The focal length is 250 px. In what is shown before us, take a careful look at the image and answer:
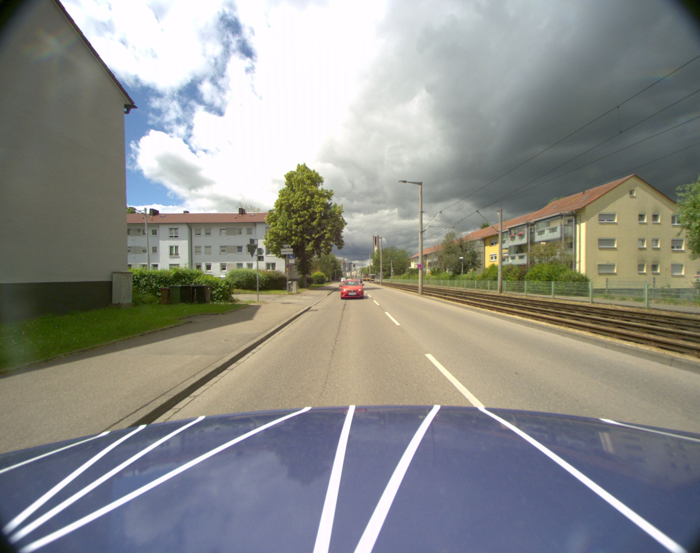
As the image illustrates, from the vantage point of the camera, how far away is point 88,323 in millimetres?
8145

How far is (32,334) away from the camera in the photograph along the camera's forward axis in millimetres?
6597

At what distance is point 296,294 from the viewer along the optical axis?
73.5 ft

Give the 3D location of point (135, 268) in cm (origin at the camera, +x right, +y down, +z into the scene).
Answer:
(-1221, -42, 1440)

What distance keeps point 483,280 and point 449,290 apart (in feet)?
12.7

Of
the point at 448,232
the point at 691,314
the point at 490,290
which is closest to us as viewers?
the point at 691,314

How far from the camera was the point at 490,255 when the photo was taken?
143ft

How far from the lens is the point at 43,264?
8351 mm

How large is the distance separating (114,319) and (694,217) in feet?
85.1

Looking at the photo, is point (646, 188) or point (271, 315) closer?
point (271, 315)

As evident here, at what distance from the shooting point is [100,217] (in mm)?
10230

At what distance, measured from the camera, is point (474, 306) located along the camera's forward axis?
13.7m

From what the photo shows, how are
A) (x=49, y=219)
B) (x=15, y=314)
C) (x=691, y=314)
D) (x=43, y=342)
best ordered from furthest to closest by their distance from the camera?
(x=691, y=314) → (x=49, y=219) → (x=15, y=314) → (x=43, y=342)

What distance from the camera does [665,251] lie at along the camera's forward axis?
2594 centimetres

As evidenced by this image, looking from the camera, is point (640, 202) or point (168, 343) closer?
point (168, 343)

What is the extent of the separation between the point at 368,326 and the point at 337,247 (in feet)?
89.1

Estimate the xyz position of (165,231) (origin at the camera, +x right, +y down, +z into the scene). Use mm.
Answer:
(-26711, -6458, 36657)

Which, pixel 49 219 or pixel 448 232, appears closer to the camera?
pixel 49 219

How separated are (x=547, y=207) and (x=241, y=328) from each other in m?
42.5

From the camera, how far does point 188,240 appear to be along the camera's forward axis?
1440 inches

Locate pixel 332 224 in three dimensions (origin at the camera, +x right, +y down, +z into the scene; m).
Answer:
(-2.05, -6.29, 30.36)

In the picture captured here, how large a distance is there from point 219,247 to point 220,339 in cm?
3481

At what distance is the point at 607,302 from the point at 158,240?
49.0 m
